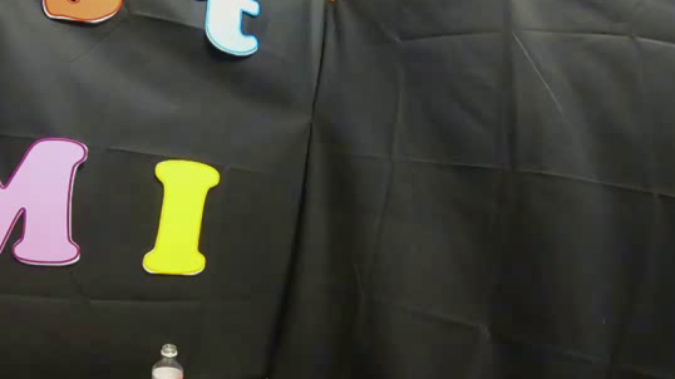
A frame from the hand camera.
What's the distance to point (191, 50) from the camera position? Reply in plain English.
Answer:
Relative to the camera, point (191, 50) sits at a depth of 94.8 centimeters.
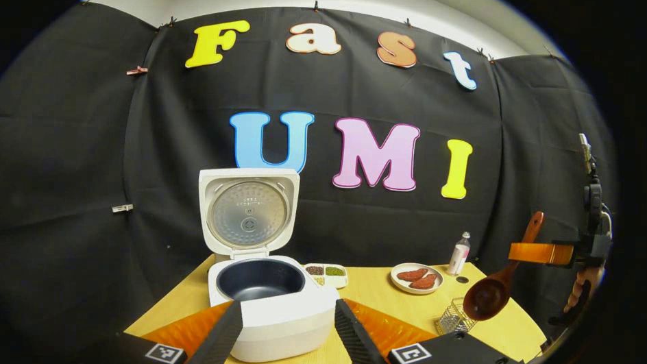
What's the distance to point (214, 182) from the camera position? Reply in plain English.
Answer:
Relative to the camera, point (214, 182) sits at a depth of 41.9 centimeters.
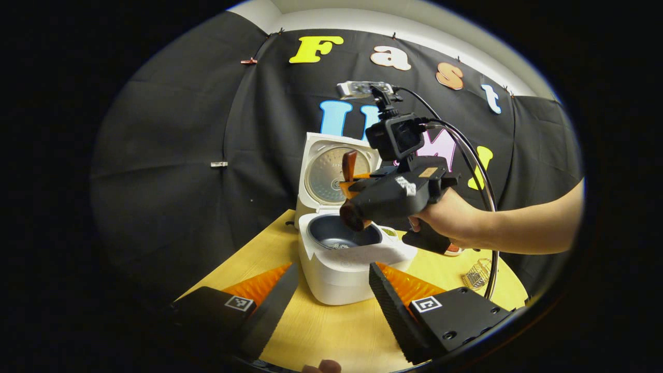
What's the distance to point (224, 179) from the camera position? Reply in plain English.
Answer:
Relative to the camera, point (224, 179) sits at a depth of 77.6 centimeters.
